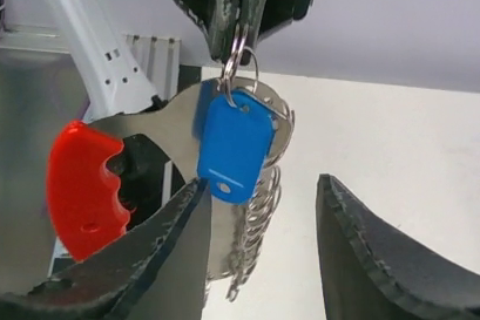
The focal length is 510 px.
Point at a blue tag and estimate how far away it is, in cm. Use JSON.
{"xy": [236, 137], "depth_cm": 15.9}
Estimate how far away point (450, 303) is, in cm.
6.4
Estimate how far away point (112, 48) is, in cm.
54.3
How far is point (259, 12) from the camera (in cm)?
17.0
